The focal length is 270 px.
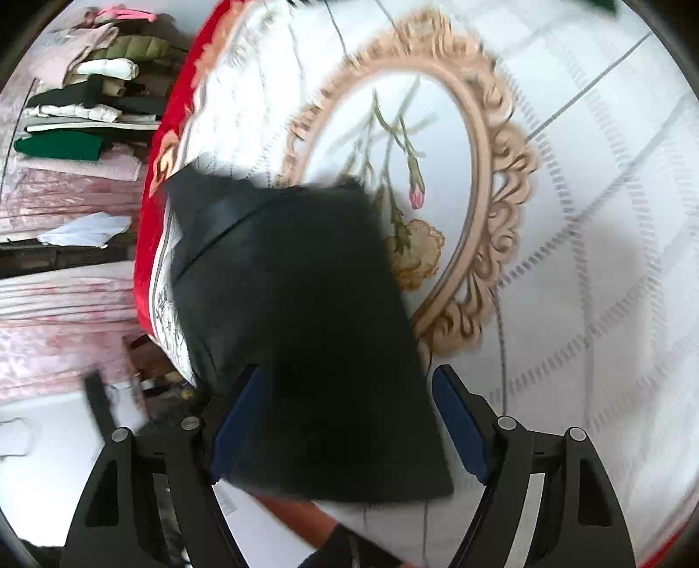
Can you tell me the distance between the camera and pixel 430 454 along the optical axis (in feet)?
0.438

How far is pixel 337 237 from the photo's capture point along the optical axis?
5.50 inches

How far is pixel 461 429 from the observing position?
0.077 metres

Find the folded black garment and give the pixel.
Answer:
(297, 314)

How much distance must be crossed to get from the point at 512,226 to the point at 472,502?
0.557 feet

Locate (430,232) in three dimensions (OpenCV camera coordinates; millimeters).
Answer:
(45, -35, 135)

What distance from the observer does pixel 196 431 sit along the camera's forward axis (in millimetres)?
63

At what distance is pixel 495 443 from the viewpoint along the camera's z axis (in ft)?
0.203

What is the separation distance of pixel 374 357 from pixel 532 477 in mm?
127

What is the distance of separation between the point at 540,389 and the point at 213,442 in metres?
0.140

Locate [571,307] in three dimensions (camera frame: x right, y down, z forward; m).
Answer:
(0.105, 0.004, 0.090)

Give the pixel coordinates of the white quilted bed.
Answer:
(589, 262)

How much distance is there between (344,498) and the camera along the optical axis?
0.426ft

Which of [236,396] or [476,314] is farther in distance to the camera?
[476,314]

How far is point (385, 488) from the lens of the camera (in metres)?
0.130

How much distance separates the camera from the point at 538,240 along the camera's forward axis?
0.327ft

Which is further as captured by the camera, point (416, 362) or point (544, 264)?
point (416, 362)

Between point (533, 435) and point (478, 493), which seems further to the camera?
point (478, 493)

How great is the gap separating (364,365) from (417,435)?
54 mm
